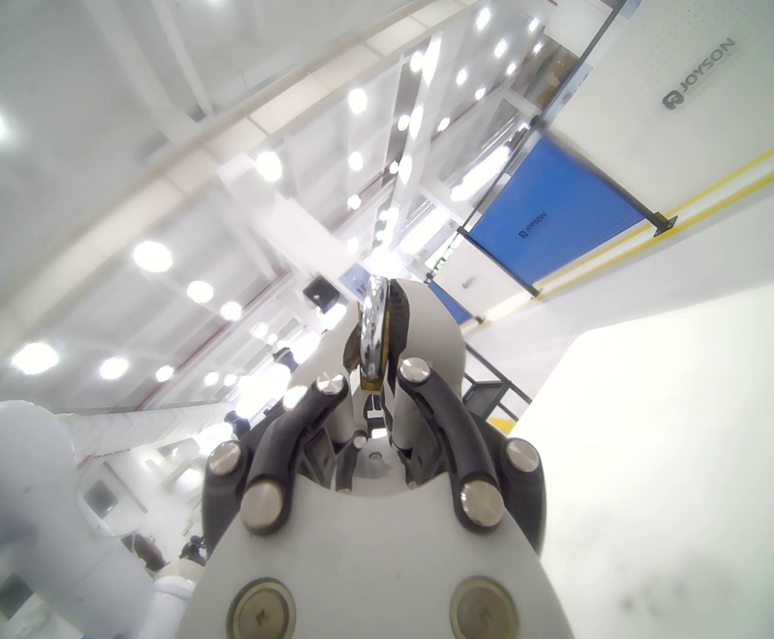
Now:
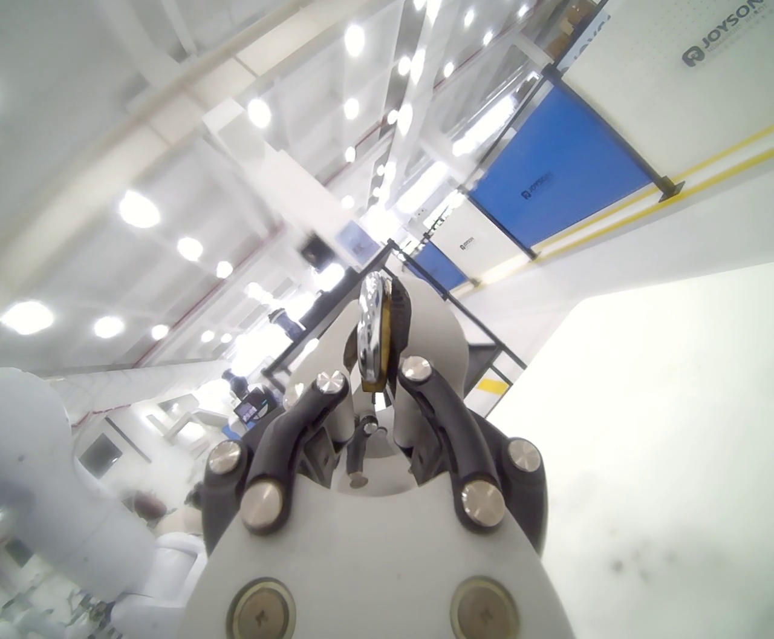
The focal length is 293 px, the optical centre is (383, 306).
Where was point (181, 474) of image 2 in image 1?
[178, 526]
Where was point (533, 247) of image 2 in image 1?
[534, 284]
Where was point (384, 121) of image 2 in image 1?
[386, 171]
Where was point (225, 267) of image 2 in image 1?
[233, 308]
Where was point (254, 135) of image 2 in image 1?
[265, 185]
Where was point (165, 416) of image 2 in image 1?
[164, 461]
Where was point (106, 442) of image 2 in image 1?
[102, 489]
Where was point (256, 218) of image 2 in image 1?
[264, 262]
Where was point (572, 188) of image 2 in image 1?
[567, 226]
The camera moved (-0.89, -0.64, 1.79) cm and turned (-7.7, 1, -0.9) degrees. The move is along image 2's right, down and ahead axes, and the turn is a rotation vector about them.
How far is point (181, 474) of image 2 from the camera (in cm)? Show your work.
Same point in image 1: (178, 526)
Lens distortion: too large to triangulate
Depth by eye ≈ 433.4 cm
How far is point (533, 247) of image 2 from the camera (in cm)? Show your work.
Same point in image 1: (534, 284)
Lens distortion: small
With the camera's turn undone = (534, 284) rotated by (7.7, -1, 0.9) degrees = (531, 247)
Disparity in x = 531 − 533 = -2 px, too small to triangulate
Depth by eye ≈ 309.3 cm
